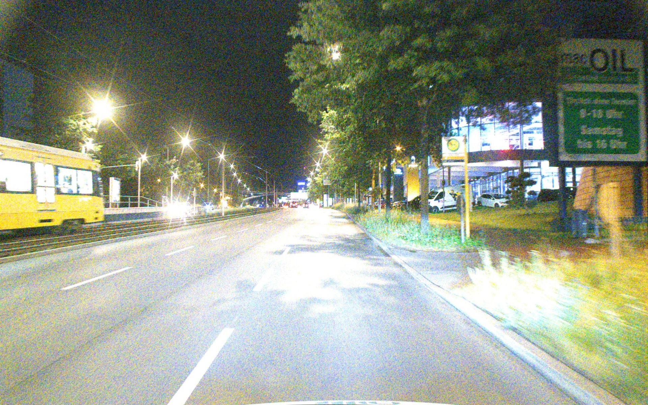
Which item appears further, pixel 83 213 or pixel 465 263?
pixel 83 213

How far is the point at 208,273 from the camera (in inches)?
464

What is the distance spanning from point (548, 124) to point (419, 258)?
10007 millimetres

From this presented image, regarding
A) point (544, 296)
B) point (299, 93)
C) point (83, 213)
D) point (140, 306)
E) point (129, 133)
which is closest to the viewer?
point (544, 296)

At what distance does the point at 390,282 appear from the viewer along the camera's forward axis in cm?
1091

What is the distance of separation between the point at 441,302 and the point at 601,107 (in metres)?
16.6

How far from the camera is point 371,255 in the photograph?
16357mm

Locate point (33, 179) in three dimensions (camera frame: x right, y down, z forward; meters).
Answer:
(-11.99, -0.79, 22.07)

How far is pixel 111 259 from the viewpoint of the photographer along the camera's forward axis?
14.3 meters

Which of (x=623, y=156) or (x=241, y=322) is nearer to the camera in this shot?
(x=241, y=322)

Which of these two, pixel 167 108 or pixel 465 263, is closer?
pixel 465 263

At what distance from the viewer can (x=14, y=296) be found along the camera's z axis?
8.67 meters

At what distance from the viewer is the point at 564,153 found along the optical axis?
21441mm

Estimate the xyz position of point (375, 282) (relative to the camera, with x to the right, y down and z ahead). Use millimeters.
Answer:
(919, 1577, 10838)

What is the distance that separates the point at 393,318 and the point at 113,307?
4.08m

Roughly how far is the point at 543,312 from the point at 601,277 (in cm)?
295

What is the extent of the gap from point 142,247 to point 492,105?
1220cm

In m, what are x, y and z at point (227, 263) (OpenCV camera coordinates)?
(-2.55, 1.54, 13.64)

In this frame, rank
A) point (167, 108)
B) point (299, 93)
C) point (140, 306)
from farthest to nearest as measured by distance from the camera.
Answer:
point (167, 108)
point (299, 93)
point (140, 306)

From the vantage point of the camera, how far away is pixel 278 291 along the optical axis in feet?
31.1

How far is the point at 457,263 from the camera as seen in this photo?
13.7 m

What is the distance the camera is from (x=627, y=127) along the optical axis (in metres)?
21.7

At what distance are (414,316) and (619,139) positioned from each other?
1789cm
